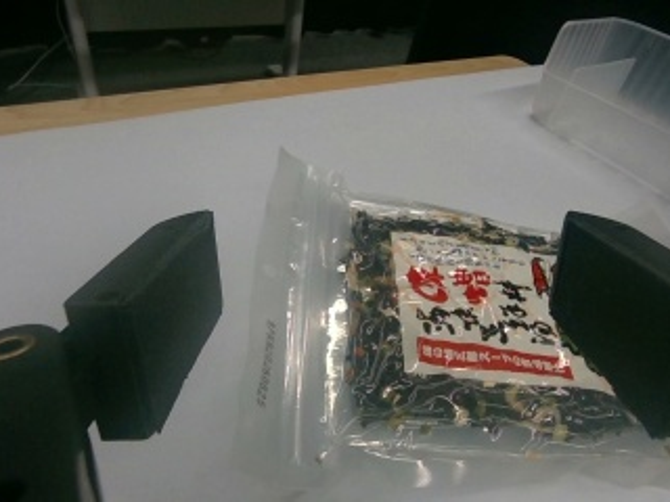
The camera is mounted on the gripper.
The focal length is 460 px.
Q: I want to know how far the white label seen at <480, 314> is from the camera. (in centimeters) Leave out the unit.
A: 23.2
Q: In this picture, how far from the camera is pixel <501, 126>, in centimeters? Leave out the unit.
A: 44.6
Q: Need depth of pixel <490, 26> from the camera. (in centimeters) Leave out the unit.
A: 119.8
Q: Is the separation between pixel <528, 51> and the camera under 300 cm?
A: Yes.
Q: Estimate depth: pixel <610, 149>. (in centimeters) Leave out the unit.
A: 40.9
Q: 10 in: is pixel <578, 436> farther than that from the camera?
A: No.
